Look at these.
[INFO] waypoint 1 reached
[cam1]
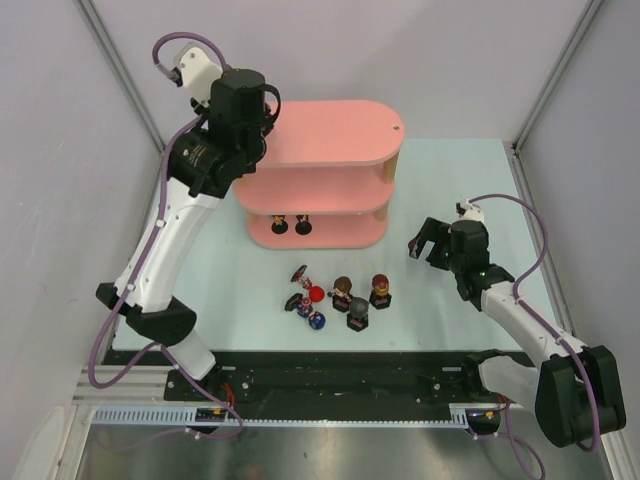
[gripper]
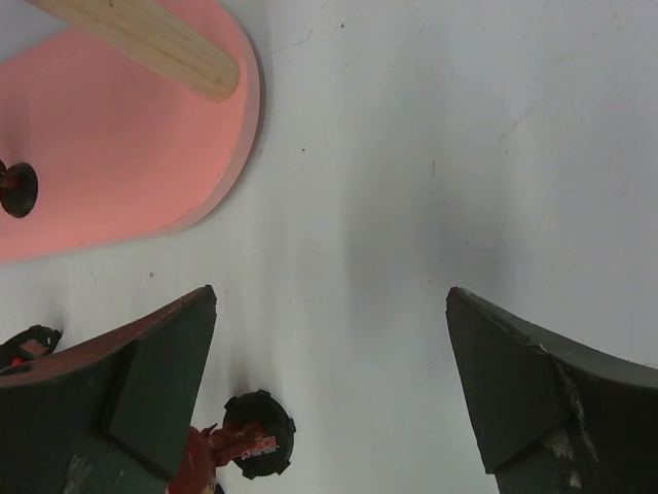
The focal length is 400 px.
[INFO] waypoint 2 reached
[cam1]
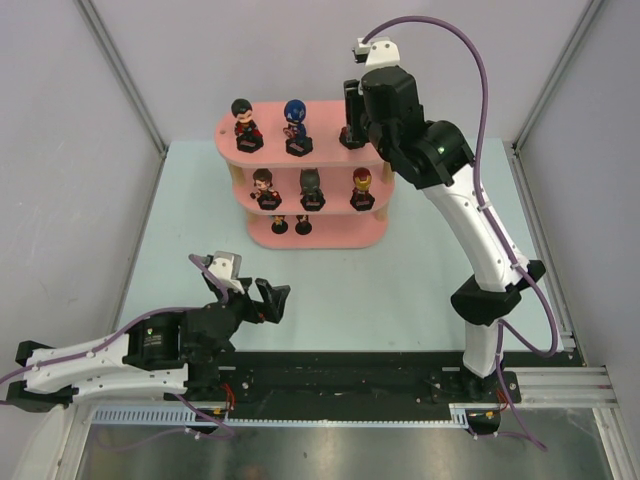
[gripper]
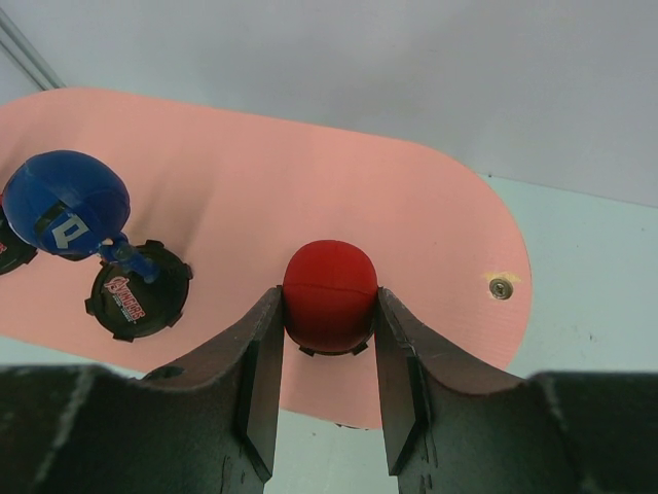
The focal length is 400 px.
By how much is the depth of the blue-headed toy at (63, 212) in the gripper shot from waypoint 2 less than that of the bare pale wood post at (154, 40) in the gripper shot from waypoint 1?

5 centimeters

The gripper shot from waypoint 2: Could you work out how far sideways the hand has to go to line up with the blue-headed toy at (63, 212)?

10 centimeters to the left

